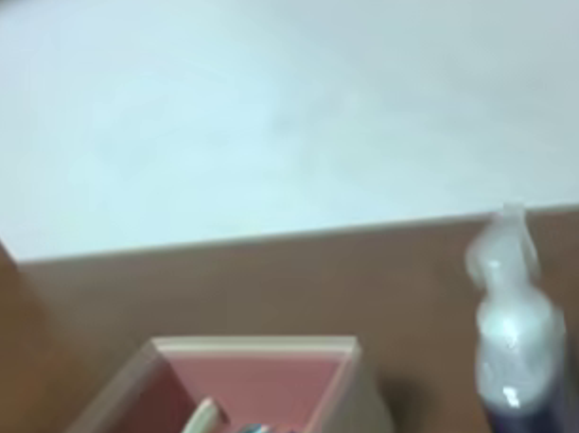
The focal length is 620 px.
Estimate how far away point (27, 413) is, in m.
0.643
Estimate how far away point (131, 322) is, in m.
0.733
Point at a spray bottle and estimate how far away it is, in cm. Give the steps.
Location: (523, 367)
Endpoints: (476, 367), (567, 347)
Size in pixels = √((567 − 476)² + (367 − 347)²) = 93 px
Actual size ≈ 4.9 cm
Depth = focal length × actual size ÷ size in pixels = 620 × 4.9 ÷ 93 = 32.7 cm
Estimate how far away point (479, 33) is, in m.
0.570
